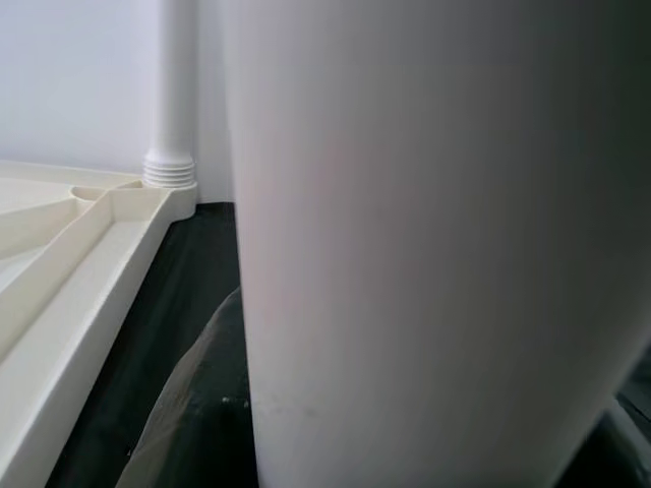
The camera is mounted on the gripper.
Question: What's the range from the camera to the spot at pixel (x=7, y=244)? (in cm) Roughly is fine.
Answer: 32

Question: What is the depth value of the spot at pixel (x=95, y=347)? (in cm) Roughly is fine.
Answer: 22

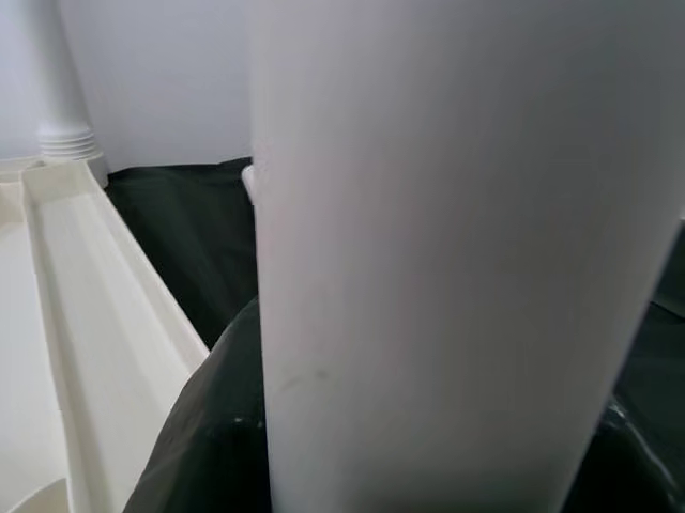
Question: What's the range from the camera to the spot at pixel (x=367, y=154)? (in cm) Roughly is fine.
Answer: 5

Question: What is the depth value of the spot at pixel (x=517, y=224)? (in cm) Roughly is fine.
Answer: 5

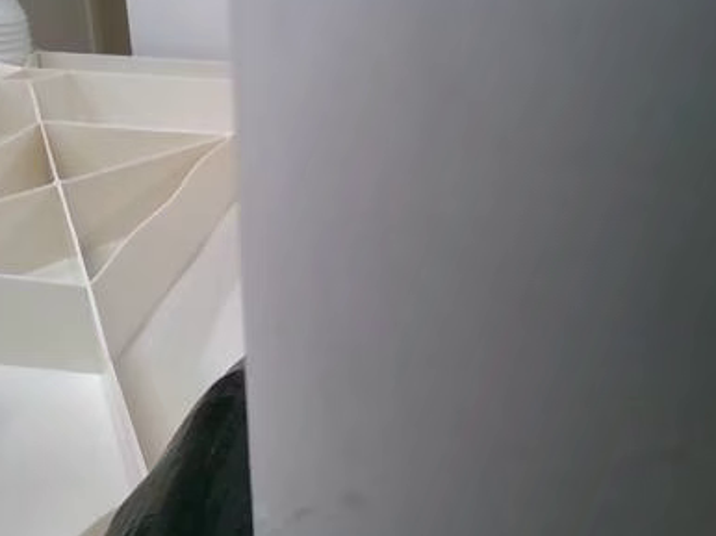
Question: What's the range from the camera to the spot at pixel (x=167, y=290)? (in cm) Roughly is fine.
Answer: 30

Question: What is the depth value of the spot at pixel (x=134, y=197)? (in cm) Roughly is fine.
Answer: 36

